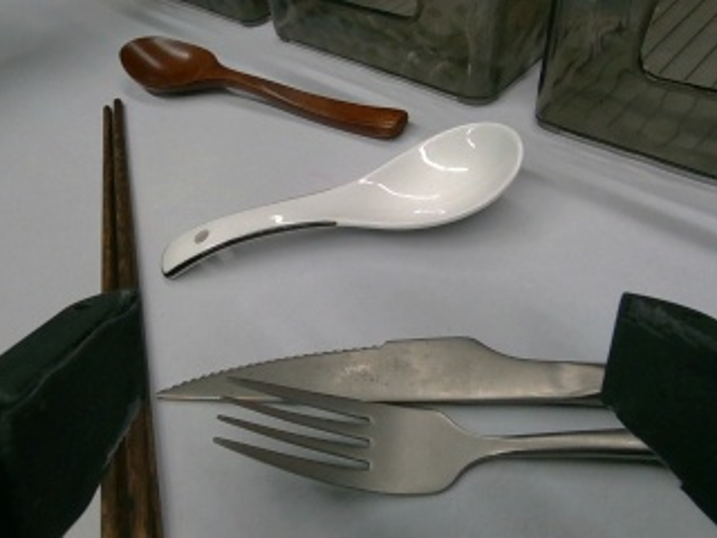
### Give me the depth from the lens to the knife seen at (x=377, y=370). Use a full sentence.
In camera coordinates, the knife seen at (x=377, y=370) has a depth of 14.2 centimeters.

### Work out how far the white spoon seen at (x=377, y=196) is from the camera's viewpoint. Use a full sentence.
The camera's distance to the white spoon seen at (x=377, y=196) comes out to 17.6 centimeters.

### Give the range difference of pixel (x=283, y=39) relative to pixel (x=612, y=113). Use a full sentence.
The depth of pixel (x=283, y=39) minus the depth of pixel (x=612, y=113) comes out to 10.6 centimeters.

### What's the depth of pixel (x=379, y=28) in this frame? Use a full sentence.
Seen from the camera, pixel (x=379, y=28) lies at a depth of 22.9 centimeters.

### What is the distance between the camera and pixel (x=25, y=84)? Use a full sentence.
The camera sees pixel (x=25, y=84) at a depth of 30.5 centimeters.

